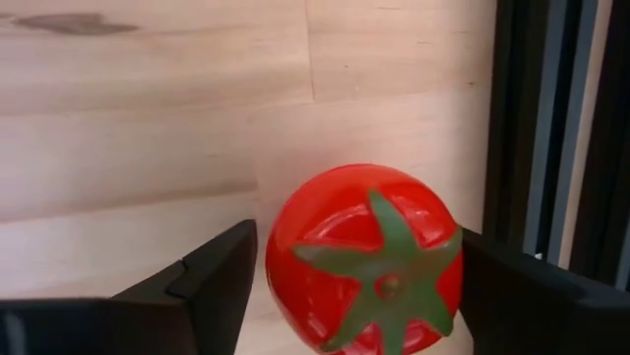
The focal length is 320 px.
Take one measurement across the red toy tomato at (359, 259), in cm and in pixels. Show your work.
True span ≈ 5.1 cm
Edge pixels: (266, 259), (462, 259)
Apparent span = 462 - 266 = 196 px
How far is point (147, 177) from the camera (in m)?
0.102
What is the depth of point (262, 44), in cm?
10.1
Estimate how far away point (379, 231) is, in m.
0.076
